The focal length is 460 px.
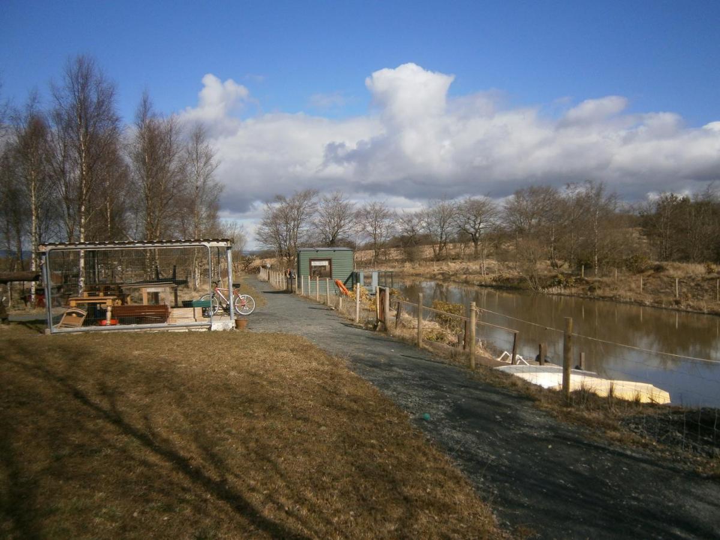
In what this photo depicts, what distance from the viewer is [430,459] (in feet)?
14.3

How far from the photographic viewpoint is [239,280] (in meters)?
41.2

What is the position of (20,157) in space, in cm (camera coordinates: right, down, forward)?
(-1562, -518, 2133)

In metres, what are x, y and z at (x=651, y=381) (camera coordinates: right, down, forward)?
(7.28, 2.78, 11.57)

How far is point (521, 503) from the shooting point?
11.9ft

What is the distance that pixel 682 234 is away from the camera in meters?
35.7

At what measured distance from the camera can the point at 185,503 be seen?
3.23 m

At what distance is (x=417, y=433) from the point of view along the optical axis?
504cm

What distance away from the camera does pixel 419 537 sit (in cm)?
309

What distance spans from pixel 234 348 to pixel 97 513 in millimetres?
5894

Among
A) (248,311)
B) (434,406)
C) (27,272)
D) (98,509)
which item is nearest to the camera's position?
(98,509)

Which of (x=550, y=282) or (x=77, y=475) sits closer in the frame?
(x=77, y=475)

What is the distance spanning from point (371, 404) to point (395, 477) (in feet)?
6.74

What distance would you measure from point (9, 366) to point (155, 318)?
16.5 feet

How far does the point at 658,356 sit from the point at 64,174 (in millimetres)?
21523

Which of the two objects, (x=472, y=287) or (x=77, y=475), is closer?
(x=77, y=475)

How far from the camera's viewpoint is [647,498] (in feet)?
12.5

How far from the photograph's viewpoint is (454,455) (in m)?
4.50

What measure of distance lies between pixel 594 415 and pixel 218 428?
4.57m

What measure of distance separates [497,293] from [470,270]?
12.3 m

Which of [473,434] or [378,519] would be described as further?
[473,434]

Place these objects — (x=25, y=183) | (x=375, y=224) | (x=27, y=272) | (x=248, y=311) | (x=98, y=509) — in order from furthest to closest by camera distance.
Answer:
(x=375, y=224) → (x=25, y=183) → (x=248, y=311) → (x=27, y=272) → (x=98, y=509)

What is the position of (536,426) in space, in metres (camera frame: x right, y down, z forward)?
(2.10, 1.86, 5.52)
